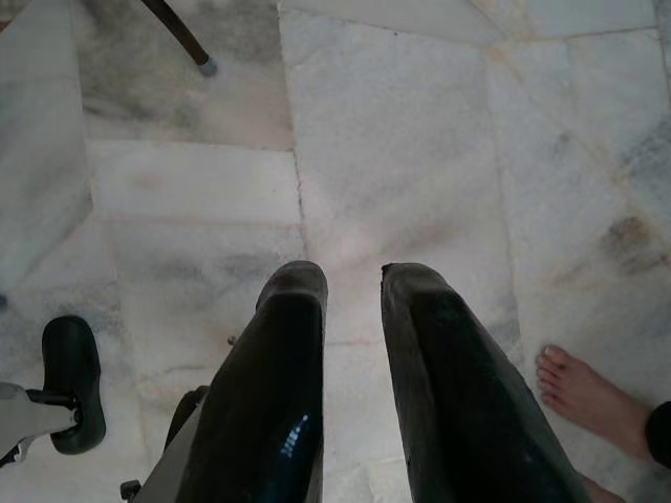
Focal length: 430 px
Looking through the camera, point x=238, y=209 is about 65.1 cm away.
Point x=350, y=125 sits 67.1 cm from the camera.
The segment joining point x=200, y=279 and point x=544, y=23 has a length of 70.2 cm.
